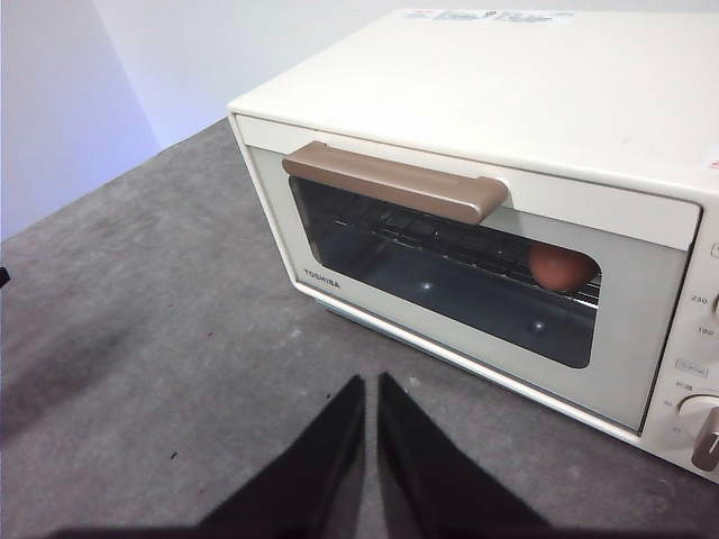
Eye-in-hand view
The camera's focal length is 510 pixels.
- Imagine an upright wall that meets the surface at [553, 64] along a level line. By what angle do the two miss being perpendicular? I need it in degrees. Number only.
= 1
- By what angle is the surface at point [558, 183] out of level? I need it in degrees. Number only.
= 89
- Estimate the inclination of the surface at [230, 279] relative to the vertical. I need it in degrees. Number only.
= 90
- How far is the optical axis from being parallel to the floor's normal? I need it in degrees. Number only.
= 51
